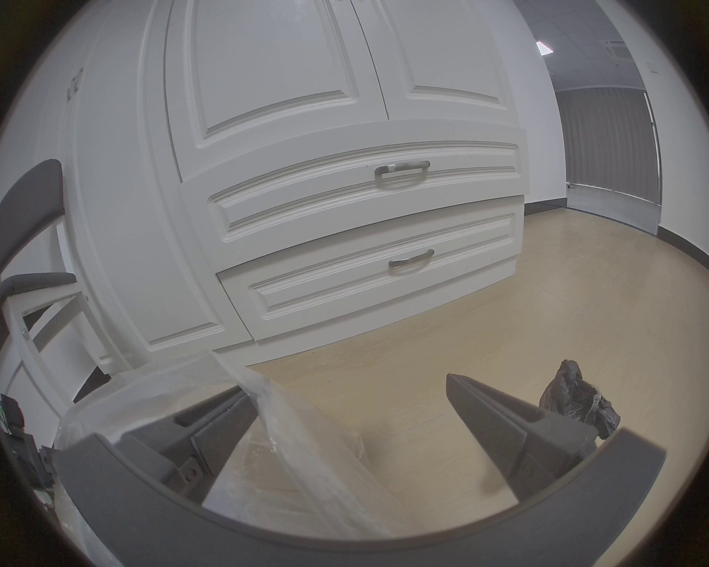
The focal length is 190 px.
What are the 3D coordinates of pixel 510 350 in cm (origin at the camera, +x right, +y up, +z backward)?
(31.7, -13.6, -31.2)

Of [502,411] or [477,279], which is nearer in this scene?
[502,411]

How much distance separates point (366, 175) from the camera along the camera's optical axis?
30.4 cm

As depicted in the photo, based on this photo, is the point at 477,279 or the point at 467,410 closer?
the point at 467,410

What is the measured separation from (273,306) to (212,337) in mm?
185

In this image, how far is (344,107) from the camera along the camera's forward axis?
260 millimetres

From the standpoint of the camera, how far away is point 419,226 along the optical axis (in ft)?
1.24

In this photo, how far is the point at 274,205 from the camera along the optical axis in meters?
0.29

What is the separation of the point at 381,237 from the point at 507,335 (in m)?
0.35

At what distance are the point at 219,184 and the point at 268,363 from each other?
0.42 m

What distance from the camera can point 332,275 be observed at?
1.262 ft

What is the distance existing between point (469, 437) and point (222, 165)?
581 mm

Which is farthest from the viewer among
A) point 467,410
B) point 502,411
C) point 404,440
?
point 404,440

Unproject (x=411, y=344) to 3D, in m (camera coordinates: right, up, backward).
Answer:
(0.128, -0.136, -0.408)

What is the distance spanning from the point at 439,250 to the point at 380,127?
28.0 cm

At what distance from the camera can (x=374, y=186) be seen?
316 millimetres

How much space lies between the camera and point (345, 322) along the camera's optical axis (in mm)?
452

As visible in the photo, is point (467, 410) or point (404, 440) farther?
point (404, 440)

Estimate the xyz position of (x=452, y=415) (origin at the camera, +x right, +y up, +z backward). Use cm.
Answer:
(15.8, -21.1, -25.1)

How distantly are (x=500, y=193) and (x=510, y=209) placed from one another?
0.261ft

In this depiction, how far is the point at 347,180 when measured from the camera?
303mm

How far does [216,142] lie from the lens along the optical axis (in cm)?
23.6

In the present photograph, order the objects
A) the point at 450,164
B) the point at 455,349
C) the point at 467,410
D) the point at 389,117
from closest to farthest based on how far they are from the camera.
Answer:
1. the point at 467,410
2. the point at 389,117
3. the point at 450,164
4. the point at 455,349
